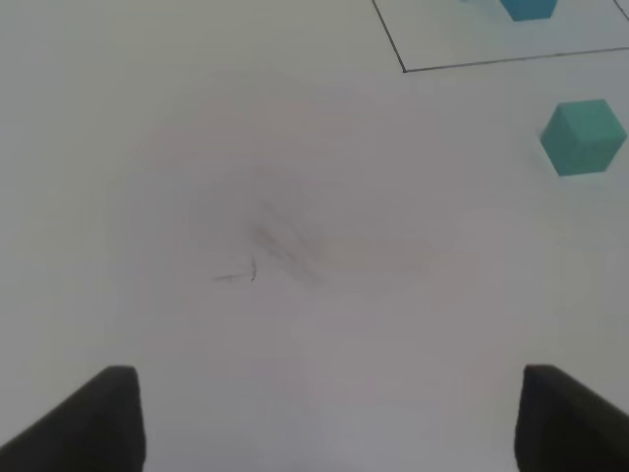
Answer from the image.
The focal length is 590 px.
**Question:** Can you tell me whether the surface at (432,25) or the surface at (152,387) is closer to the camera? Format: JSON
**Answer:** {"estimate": "surface at (152,387)"}

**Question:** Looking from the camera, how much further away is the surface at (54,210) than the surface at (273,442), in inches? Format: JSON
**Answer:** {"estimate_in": 3.2}

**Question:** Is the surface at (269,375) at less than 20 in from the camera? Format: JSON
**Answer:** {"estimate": true}

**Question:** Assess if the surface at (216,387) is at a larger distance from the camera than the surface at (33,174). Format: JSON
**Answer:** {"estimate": false}

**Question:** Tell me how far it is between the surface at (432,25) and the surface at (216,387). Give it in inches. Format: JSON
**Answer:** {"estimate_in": 16.5}

